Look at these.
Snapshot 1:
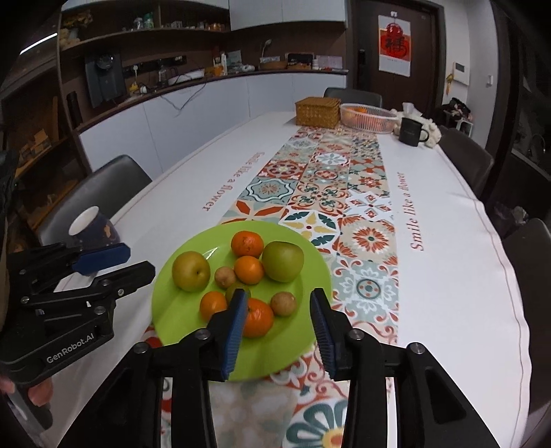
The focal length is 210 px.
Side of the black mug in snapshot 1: right.
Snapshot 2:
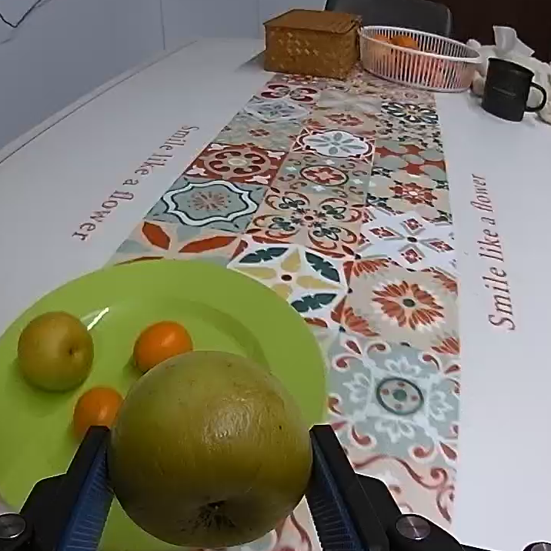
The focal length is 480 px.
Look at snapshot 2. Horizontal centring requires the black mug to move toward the left.
